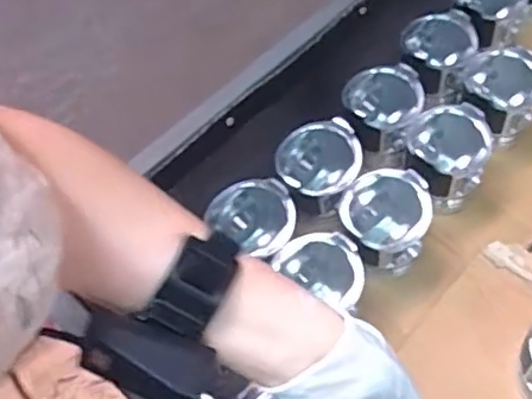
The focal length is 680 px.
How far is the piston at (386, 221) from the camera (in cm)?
65.8
